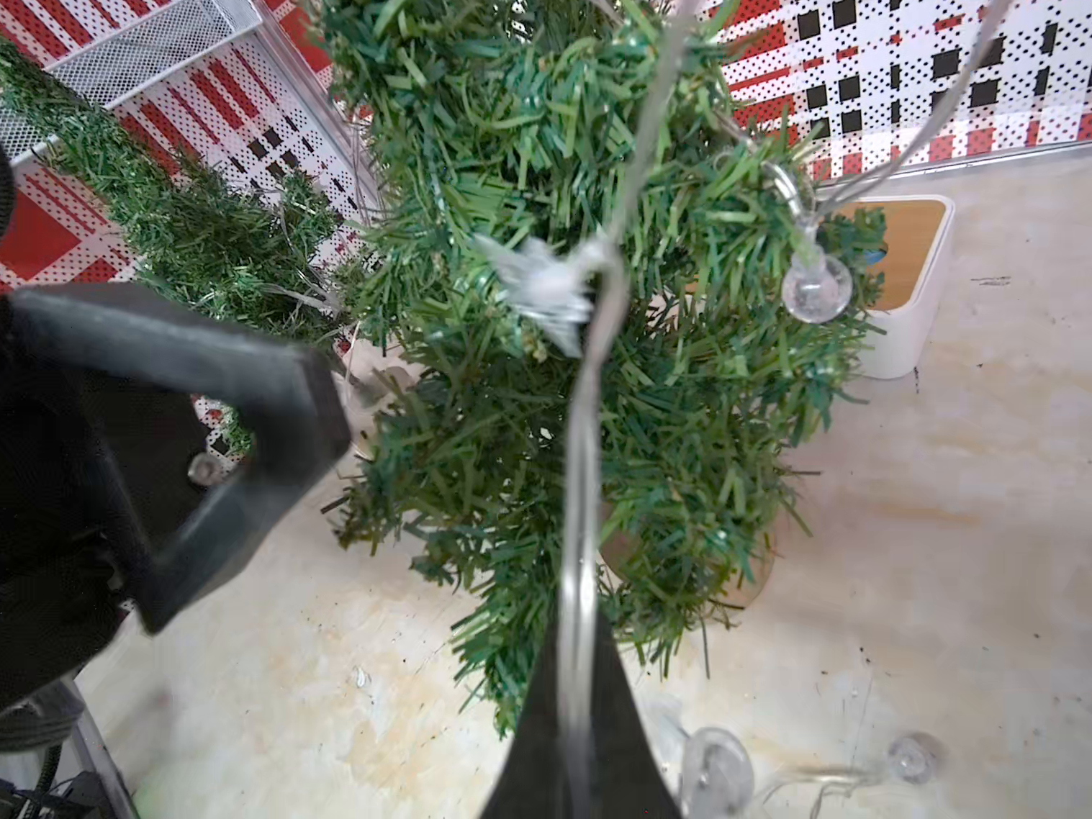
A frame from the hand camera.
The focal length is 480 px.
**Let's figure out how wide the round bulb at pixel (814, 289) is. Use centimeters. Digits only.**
1.9

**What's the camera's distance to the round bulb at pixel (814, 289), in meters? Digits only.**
0.127

